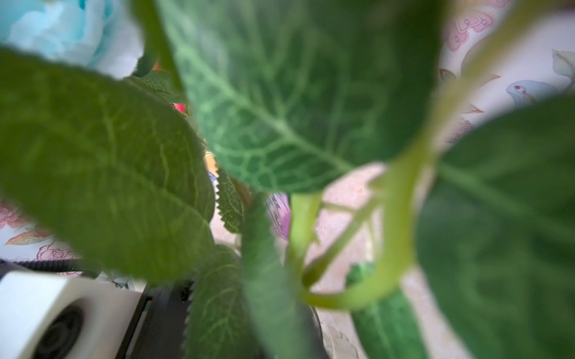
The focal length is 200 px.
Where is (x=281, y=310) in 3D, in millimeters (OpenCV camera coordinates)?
(0, 46, 72)

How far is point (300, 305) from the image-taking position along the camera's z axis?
75 millimetres

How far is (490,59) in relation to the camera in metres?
0.35

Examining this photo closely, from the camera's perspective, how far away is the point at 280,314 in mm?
71

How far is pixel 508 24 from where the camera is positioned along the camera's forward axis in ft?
1.03

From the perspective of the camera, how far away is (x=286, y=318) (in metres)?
0.07

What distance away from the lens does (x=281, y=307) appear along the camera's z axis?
0.07 meters

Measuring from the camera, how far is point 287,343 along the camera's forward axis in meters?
0.06

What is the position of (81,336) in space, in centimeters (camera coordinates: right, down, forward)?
(-7.3, 5.6, 7.3)

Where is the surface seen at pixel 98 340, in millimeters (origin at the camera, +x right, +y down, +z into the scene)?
(-75, 65, 82)

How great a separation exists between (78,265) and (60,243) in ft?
0.08

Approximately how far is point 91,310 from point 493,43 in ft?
1.83

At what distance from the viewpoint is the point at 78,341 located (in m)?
0.07

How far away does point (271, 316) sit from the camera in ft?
0.23
